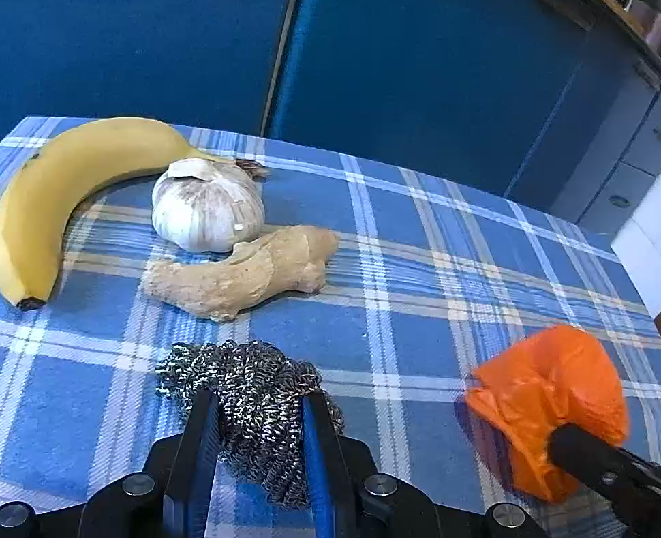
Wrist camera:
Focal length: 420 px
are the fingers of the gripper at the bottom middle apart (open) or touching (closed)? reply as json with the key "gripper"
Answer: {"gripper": "open"}
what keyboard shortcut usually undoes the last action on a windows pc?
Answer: ctrl+z
How far does the banana at <56, 198> lie from the point of view of this shot in m?
Answer: 0.162
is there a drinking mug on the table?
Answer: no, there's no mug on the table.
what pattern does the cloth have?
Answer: plaid, with crossing stripes
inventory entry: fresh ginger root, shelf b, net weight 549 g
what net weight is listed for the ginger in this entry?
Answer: the listed net weight is 549 g.
what depth is the steel wool scourer at <253, 382> at
Measure in m.
Answer: 0.113
